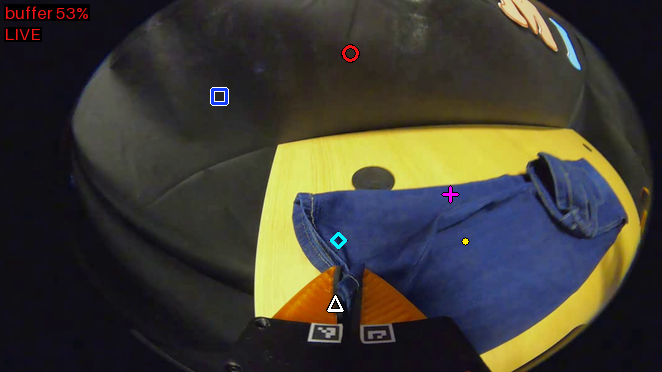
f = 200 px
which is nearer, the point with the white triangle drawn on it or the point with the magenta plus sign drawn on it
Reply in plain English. The point with the white triangle drawn on it is closer to the camera.
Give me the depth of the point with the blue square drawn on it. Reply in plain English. I'd estimate 0.238 meters.
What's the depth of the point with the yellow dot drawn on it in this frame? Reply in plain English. I'd say 0.157 meters.
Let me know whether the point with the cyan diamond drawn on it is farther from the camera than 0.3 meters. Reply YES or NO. NO
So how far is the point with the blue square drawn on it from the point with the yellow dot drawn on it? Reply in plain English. Straight line: 0.378 meters.
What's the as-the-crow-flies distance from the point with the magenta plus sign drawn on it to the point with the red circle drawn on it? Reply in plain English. approx 0.246 meters
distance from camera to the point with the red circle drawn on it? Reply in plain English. Roughly 0.214 meters from the viewpoint.
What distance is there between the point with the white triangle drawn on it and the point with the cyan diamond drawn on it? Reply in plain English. They're about 0.096 meters apart.
